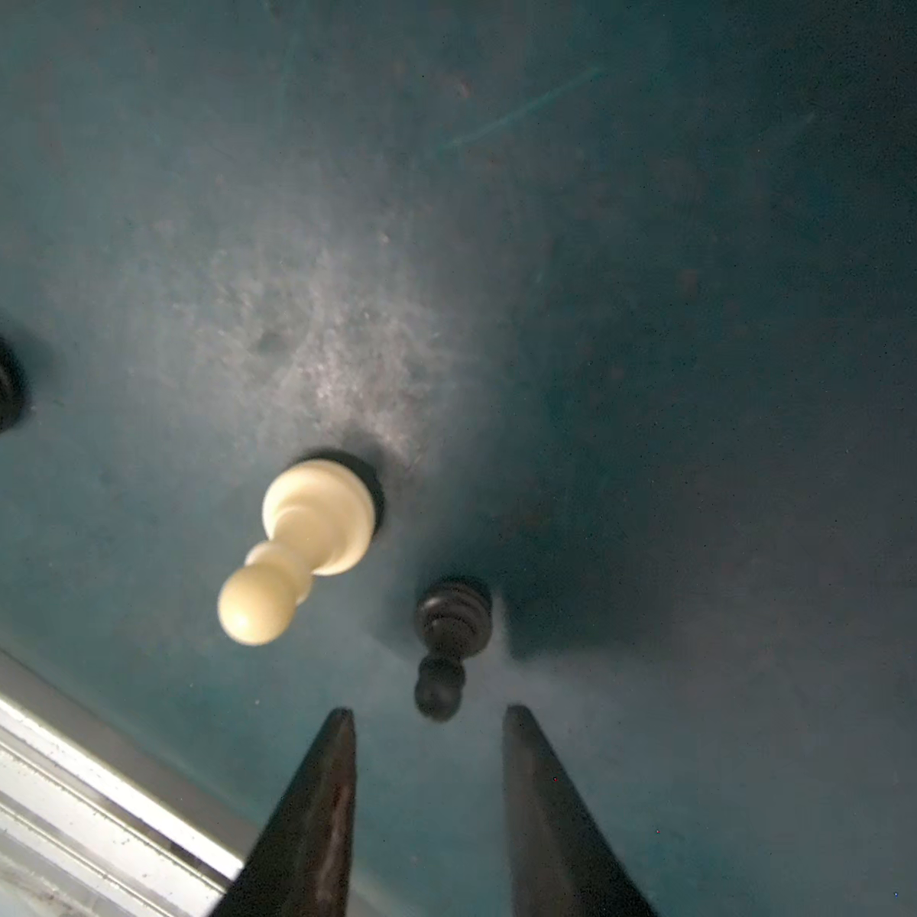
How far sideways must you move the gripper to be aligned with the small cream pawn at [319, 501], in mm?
Left by 17 mm.

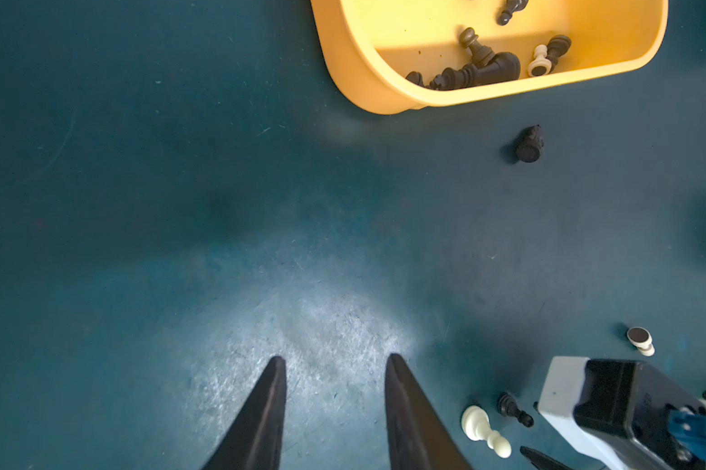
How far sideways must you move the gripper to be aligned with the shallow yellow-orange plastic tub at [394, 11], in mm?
Right by 40 mm.

